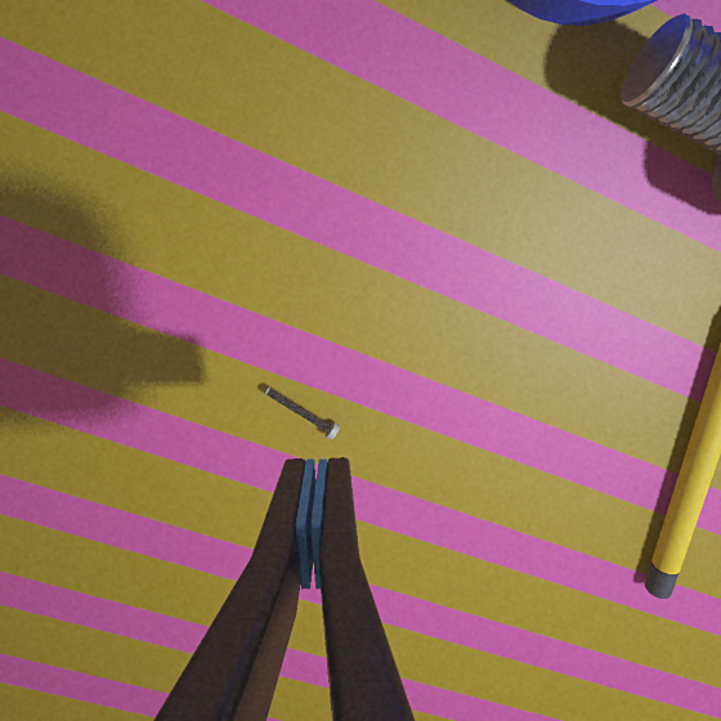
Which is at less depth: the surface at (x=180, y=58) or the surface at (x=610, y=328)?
surface at (x=180, y=58)
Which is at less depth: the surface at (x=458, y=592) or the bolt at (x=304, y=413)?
bolt at (x=304, y=413)
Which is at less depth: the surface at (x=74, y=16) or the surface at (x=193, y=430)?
surface at (x=74, y=16)
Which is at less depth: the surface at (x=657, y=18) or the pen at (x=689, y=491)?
surface at (x=657, y=18)
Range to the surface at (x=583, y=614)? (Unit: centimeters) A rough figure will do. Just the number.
21
